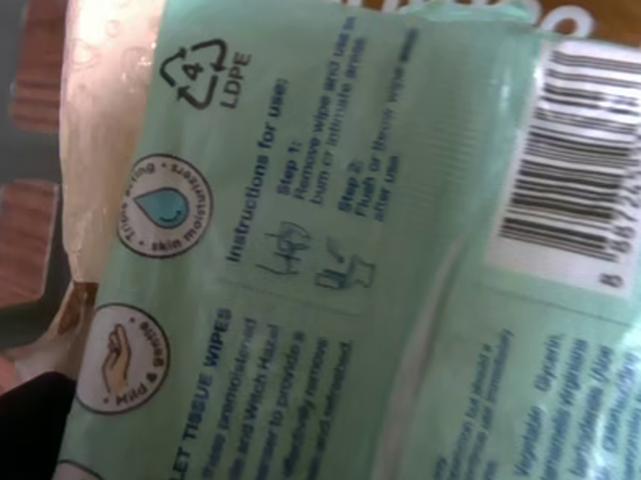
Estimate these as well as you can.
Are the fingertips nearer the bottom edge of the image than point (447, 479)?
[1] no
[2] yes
[1]
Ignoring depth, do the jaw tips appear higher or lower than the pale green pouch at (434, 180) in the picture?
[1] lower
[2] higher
[1]
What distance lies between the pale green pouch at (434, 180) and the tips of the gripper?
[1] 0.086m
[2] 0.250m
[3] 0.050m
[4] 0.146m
[3]
